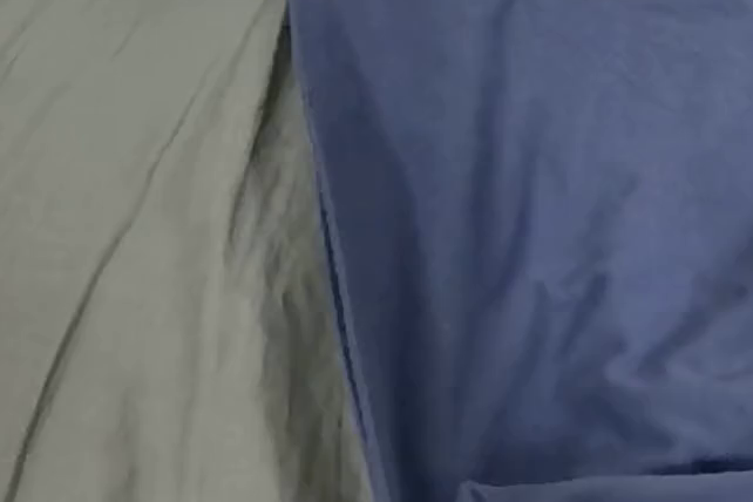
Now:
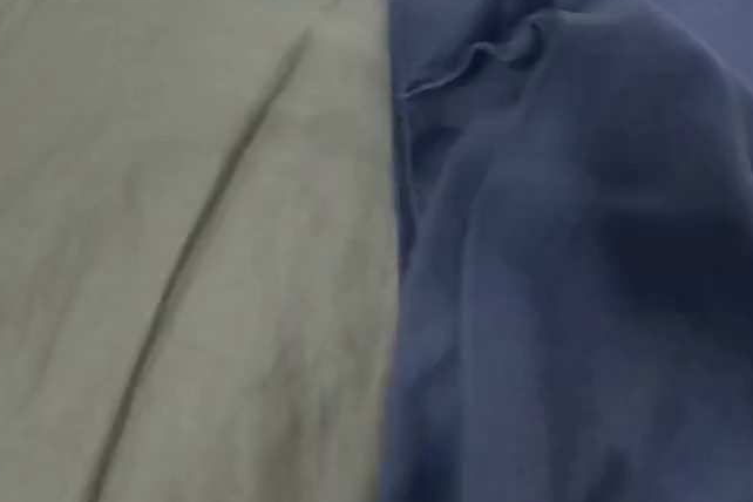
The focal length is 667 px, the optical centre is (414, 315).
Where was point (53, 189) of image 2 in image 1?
out of view
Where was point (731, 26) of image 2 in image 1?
[556, 82]
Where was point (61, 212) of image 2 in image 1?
out of view
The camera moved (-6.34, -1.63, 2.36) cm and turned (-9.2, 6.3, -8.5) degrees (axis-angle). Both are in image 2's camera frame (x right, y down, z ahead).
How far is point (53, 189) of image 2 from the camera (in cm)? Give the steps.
Match in image 1: out of view, so can't triangulate
Depth by eye ≈ 13.2 cm
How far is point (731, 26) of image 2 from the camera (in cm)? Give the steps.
Match in image 1: (556, 82)
Lens distortion: too large to triangulate
Depth by eye ≈ 19.0 cm
